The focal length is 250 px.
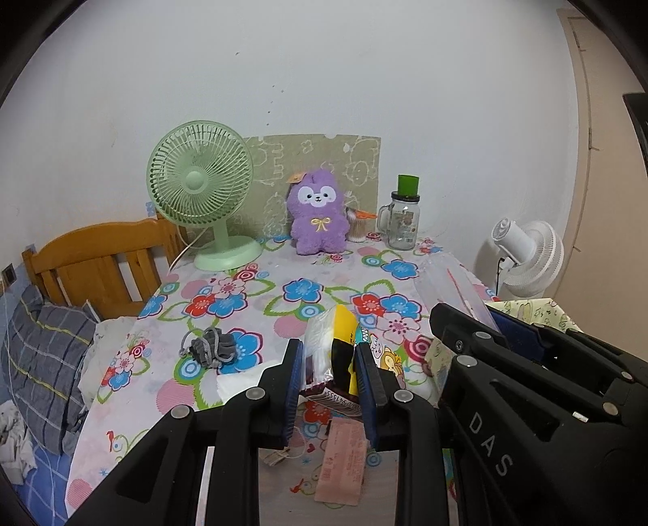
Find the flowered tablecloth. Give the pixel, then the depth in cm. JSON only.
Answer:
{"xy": [284, 291], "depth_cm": 45.0}

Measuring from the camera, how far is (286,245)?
0.633 metres

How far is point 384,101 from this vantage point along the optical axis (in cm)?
53.7

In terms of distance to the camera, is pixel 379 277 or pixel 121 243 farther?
pixel 121 243

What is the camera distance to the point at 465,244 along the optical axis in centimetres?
80.4

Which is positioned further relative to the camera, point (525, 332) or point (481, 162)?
point (481, 162)

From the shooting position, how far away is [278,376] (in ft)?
0.292

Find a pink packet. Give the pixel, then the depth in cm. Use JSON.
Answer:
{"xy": [342, 459], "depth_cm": 18.9}

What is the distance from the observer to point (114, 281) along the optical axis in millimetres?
629

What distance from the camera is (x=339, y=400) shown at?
0.104 m

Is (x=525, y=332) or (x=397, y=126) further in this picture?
(x=397, y=126)

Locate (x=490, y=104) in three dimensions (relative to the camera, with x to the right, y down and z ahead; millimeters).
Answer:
(554, -603, 539)

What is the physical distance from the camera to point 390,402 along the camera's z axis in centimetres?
7.3

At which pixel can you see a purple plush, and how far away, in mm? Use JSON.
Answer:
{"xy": [320, 219], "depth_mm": 560}

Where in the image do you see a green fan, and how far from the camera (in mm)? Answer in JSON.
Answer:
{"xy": [203, 194], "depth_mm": 395}

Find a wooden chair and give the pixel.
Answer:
(97, 267)

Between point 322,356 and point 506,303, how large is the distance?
260 millimetres

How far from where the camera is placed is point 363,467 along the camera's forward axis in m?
0.183

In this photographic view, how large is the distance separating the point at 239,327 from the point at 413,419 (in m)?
0.341

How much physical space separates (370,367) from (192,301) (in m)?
0.420

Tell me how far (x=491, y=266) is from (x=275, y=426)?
1.069m

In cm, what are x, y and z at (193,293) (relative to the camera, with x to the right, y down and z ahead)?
(-26.2, 2.2, 44.0)

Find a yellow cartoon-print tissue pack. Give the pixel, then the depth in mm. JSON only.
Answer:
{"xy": [336, 344], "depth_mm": 112}
